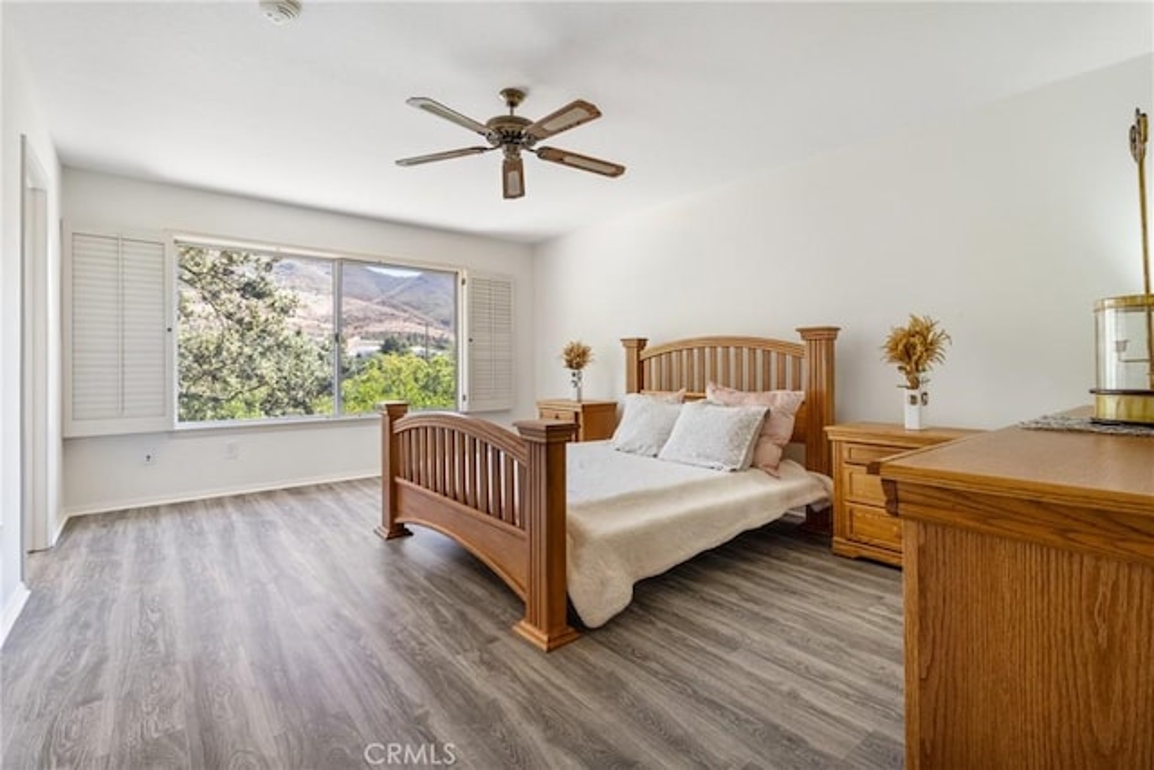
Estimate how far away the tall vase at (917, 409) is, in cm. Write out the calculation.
Edges: (915, 388), (915, 431)
Real size ~ 23.6 cm
Apparent size = 431 - 388 = 43 px
Focal length ~ 550 px
Depth = focal length * real size / apparent size = 550 * 23.6 / 43 = 301.9 cm
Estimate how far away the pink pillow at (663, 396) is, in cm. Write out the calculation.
Edges: (639, 392), (686, 390)
Real size ~ 36.6 cm
Apparent size = sqrt((686 - 639)**2 + (392 - 390)**2) = 47 px
Depth = focal length * real size / apparent size = 550 * 36.6 / 47 = 428.3 cm
